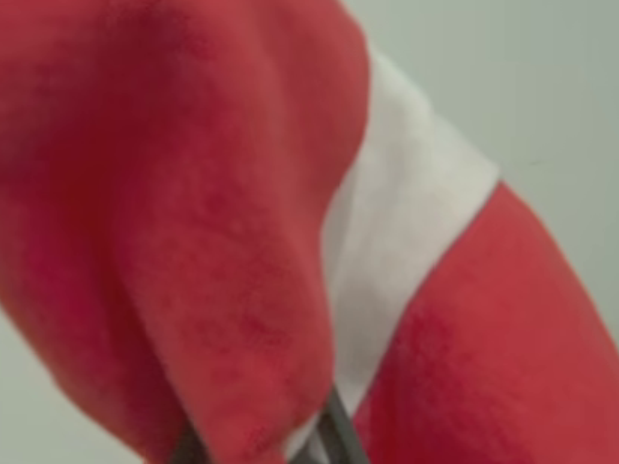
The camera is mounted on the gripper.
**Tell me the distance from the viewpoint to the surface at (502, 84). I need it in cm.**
59.9 cm

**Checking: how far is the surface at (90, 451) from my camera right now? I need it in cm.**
48.2 cm

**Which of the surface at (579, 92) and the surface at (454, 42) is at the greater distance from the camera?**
the surface at (579, 92)

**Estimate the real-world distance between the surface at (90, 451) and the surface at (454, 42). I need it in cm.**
38.7 cm

